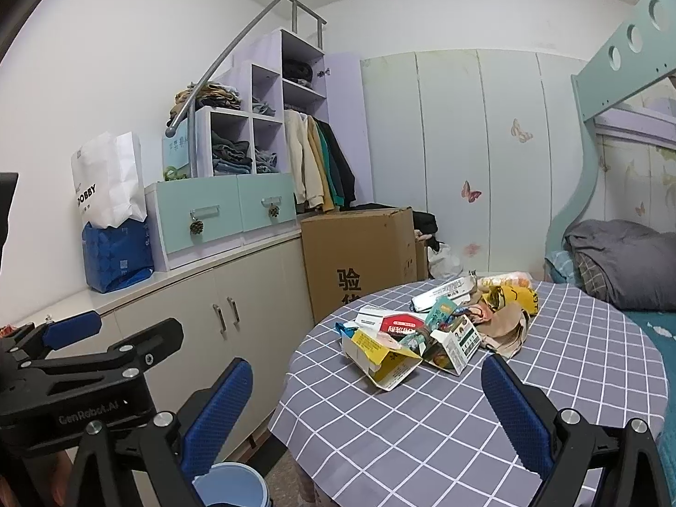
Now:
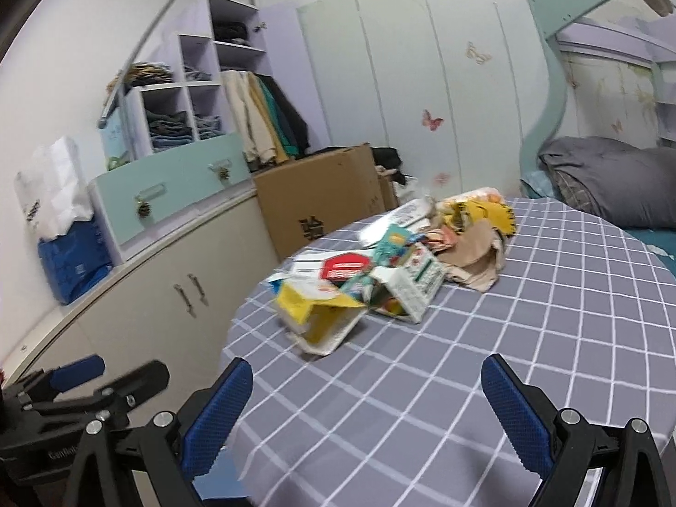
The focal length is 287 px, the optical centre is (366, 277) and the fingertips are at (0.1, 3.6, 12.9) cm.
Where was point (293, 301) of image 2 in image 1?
[368, 346]
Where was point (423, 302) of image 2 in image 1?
[464, 361]
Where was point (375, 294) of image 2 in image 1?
[427, 350]
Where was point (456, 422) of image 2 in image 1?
[486, 443]
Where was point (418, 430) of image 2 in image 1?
[460, 446]
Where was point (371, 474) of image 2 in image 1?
[426, 473]
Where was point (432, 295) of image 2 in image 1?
[470, 356]
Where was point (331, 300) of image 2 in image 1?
[399, 350]
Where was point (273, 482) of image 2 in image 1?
[347, 479]
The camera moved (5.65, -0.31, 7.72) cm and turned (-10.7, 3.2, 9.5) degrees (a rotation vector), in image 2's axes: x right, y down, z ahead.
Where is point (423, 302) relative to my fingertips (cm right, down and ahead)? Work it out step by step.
In image 1: (464, 361)
Lens distortion: too large to triangulate
Estimated depth ≈ 26.3 cm
Right of the camera = (x - centre x) * depth / focal length = (423 - 366) * 26.3 / 287 = 5.2 cm
Down from the camera = (y - centre y) * depth / focal length = (302 - 277) * 26.3 / 287 = 2.3 cm
From the fingertips = (right, down, depth) - fingertips = (5.2, 2.3, 26.3) - (0.1, 3.6, 12.9) = (5.1, -1.3, 13.4) cm
Between the fingers? no
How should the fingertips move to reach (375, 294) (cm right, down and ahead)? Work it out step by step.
In image 1: (427, 350)
Lens distortion: too large to triangulate
Estimated depth ≈ 27.2 cm
Right of the camera = (x - centre x) * depth / focal length = (375 - 366) * 27.2 / 287 = 0.9 cm
Down from the camera = (y - centre y) * depth / focal length = (294 - 277) * 27.2 / 287 = 1.6 cm
From the fingertips = (right, down, depth) - fingertips = (0.9, 1.6, 27.2) - (0.1, 3.6, 12.9) = (0.8, -2.0, 14.3) cm
Between the fingers? no
